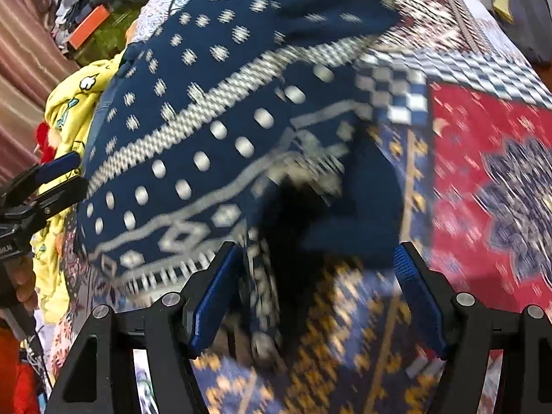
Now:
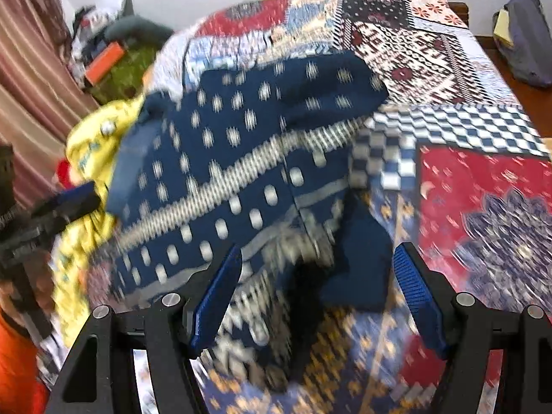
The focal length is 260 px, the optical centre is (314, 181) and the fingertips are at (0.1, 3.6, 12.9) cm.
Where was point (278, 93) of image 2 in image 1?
[275, 6]
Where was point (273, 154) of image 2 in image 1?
[266, 70]
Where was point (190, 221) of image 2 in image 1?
[164, 151]
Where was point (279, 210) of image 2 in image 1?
[272, 137]
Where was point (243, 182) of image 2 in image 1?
[230, 102]
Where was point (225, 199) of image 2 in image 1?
[206, 122]
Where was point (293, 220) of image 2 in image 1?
[289, 145]
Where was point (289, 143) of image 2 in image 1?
[287, 58]
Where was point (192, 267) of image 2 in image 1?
[168, 212]
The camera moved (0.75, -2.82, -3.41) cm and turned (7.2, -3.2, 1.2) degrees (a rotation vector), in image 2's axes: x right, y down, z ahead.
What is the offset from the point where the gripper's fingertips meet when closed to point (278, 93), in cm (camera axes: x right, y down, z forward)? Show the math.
In image 1: (275, 6)
Lens distortion: too large to triangulate
Depth ≈ 18.9 cm
Right of the camera ≈ -2.7 cm
Down from the camera ≈ -6.7 cm
Offset = (right, down, depth) - fingertips = (-2.7, -6.7, 18.9) - (0.1, 3.6, 12.9) = (-2.8, -10.3, 6.0) cm
Between the fingers? no
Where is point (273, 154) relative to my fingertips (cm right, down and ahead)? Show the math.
In image 1: (266, 70)
Lens distortion: too large to triangulate
Depth ≈ 19.0 cm
Right of the camera = (x - centre x) · depth / focal length = (273 - 314) · 19.0 / 260 = -3.0 cm
Down from the camera = (y - centre y) · depth / focal length = (154 - 181) · 19.0 / 260 = -2.0 cm
Offset = (right, down, depth) - fingertips = (-3.0, -2.0, 19.0) - (0.1, 3.6, 12.9) = (-3.1, -5.6, 6.1) cm
Between the fingers? no
